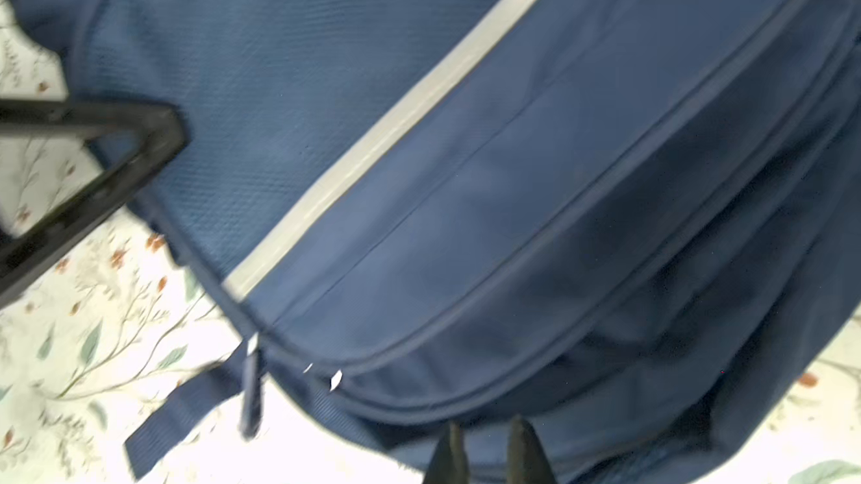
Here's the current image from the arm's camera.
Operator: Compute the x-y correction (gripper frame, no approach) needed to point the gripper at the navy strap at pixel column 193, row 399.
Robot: Shift 172 mm to the left and 130 mm down.
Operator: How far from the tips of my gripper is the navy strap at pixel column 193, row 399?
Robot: I'd put it at 246 mm.
